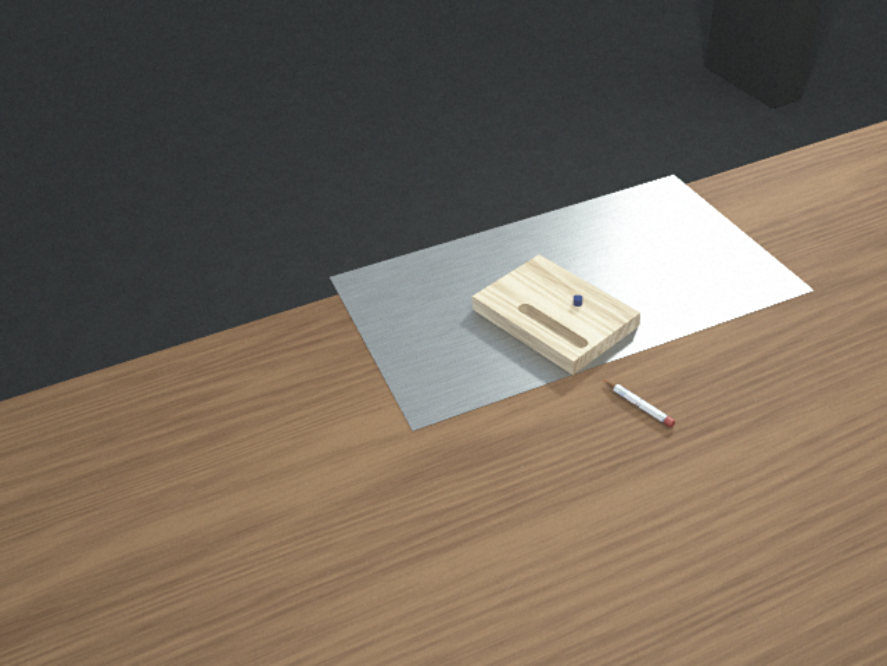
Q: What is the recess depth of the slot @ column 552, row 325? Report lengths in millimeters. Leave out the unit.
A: 16
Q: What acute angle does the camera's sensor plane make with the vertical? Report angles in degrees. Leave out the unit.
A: 41
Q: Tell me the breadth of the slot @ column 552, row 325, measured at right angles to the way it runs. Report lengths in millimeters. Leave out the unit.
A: 17
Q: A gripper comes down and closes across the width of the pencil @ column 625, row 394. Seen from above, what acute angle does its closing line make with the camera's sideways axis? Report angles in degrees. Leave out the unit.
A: 39
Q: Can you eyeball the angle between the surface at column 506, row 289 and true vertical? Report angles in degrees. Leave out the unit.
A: 90
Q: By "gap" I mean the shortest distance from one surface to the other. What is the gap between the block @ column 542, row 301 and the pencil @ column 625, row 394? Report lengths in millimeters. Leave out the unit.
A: 31
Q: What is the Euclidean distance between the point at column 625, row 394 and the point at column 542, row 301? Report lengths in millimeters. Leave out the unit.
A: 160
